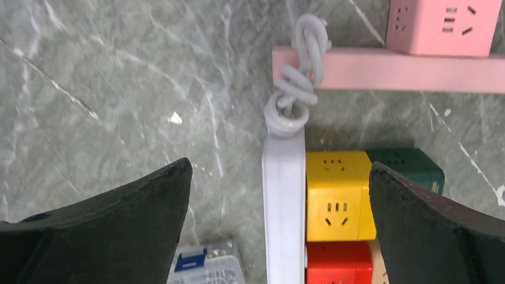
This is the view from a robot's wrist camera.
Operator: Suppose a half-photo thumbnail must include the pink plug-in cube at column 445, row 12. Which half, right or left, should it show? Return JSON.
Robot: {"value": "right"}
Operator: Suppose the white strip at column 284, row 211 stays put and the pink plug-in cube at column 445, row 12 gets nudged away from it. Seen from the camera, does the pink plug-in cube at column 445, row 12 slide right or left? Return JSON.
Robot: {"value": "right"}
